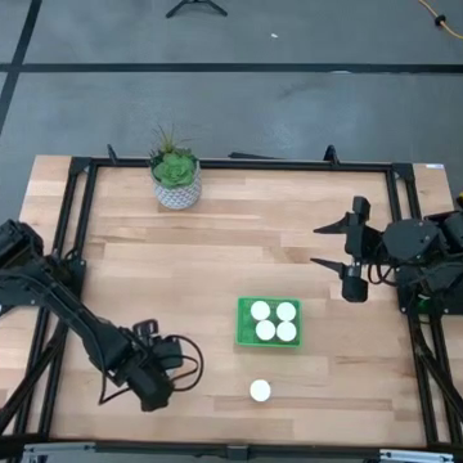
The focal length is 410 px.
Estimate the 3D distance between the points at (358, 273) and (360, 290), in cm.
3.1
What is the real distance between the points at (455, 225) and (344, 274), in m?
0.19
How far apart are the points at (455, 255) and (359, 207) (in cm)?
17.3
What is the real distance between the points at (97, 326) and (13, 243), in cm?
19.2
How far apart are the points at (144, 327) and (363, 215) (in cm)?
50.7
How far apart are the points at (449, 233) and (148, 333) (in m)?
0.61
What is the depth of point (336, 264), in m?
0.73
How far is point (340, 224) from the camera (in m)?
0.75
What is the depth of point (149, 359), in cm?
80.8
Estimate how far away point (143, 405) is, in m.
0.82
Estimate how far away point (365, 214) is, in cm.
72.5
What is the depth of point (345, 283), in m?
0.70
